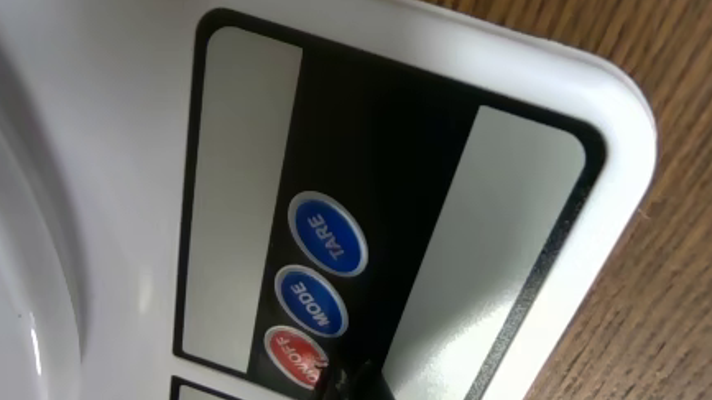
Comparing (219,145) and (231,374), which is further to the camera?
(231,374)

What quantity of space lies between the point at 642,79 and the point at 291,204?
54 mm

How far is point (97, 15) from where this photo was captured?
0.260 feet

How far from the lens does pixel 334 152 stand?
76mm

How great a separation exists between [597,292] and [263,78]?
6.5cm

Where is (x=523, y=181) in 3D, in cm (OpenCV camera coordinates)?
(2.2, -0.2, 7.0)

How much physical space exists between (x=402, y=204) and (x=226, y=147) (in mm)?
28

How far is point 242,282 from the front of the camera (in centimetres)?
9.2

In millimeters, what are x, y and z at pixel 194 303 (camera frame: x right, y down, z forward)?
(-30, 19, 98)

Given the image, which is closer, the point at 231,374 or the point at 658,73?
the point at 658,73

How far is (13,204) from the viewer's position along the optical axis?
0.296ft

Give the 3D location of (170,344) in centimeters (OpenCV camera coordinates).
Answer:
(-3.7, 2.9, 10.6)

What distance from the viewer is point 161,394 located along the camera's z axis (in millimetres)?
114

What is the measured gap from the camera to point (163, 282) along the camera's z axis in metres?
0.10

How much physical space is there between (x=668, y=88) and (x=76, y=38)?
0.288 feet

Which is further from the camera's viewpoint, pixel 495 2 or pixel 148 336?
pixel 148 336

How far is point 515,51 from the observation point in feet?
0.21

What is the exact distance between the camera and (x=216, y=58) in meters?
0.07

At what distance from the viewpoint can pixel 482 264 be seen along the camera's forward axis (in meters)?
0.08

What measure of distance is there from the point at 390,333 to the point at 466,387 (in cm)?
1.6

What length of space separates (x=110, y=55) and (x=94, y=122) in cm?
1.3
